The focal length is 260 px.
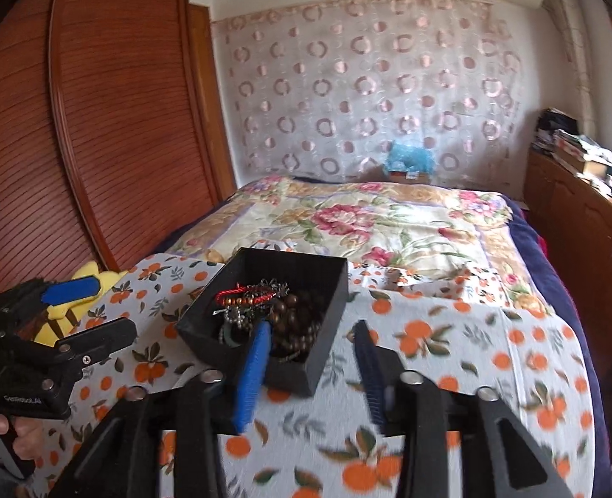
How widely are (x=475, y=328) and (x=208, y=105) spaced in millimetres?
2246

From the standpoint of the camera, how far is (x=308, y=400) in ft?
0.59

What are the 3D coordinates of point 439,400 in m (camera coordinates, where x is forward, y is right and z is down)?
(0.058, 0.038, 0.043)

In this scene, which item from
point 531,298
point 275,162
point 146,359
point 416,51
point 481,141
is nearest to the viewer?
point 146,359

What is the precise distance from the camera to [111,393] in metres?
0.18

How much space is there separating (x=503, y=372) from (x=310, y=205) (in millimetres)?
1108

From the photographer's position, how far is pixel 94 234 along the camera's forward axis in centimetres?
69.2

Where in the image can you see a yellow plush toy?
(109, 283)

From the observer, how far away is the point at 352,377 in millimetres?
193

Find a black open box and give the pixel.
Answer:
(334, 316)

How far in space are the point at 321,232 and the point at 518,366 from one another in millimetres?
839

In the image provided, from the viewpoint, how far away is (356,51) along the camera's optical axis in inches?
57.00

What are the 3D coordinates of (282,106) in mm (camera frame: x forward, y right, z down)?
(1855, -193, -1128)

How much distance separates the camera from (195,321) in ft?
0.74

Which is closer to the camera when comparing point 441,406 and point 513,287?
point 441,406

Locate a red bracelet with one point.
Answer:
(245,297)

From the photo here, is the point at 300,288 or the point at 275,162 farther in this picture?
the point at 275,162

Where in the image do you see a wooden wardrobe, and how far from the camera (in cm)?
(122, 125), 72.7 cm

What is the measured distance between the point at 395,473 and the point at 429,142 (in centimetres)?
199.4

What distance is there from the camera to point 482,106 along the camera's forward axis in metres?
1.32

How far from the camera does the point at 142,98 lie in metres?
0.78
